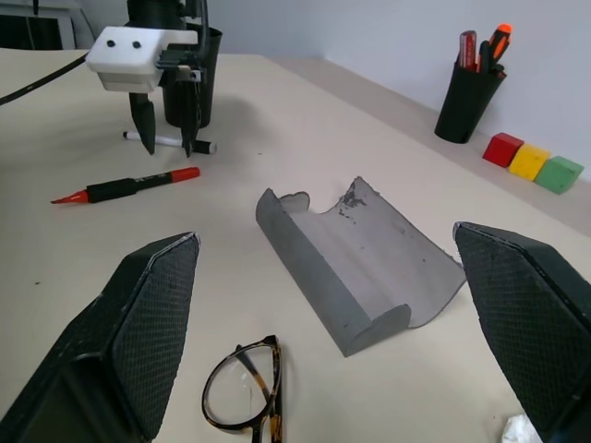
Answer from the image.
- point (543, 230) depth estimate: 432 millimeters
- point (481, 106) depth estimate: 595 millimeters
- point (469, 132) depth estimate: 624 millimeters
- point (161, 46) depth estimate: 273 millimeters
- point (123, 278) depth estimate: 69 millimeters
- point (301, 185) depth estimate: 420 millimeters
